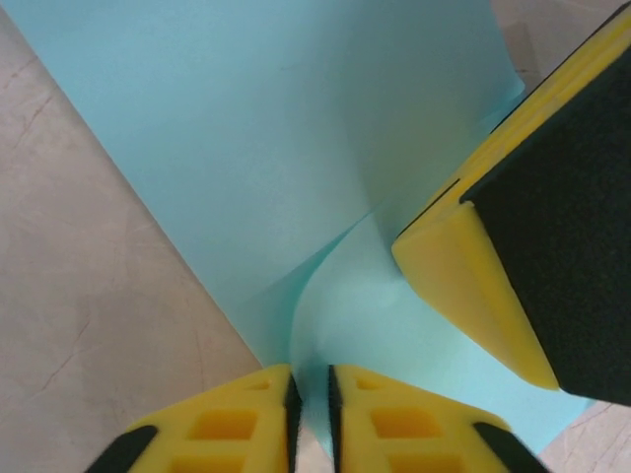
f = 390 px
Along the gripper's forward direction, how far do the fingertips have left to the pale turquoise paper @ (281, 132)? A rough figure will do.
2 centimetres.
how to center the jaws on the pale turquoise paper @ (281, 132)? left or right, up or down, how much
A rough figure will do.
1 centimetre left and 6 centimetres up, roughly.
